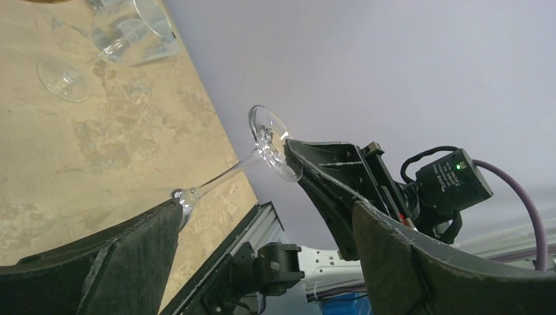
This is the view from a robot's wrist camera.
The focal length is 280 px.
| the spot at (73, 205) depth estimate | 0.351m |
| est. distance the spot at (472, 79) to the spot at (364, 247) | 0.694m |
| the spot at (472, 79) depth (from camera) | 0.646m |
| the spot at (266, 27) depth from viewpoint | 0.719m |
